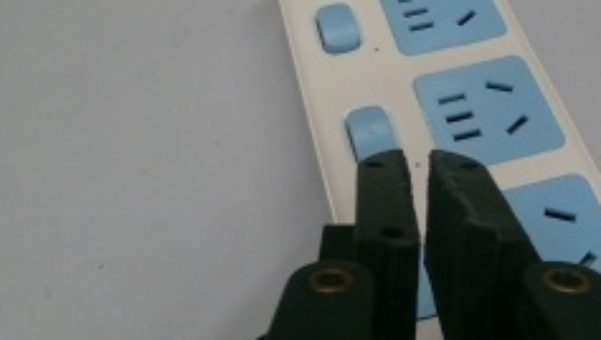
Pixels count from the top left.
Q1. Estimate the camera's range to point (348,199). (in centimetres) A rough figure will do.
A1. approx. 14 centimeters

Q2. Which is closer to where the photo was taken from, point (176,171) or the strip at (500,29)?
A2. the strip at (500,29)

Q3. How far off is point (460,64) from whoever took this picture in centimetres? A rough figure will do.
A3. approx. 16 centimeters

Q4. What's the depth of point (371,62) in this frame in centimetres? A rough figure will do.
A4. approx. 16 centimeters

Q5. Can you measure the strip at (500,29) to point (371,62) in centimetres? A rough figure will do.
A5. approx. 4 centimeters

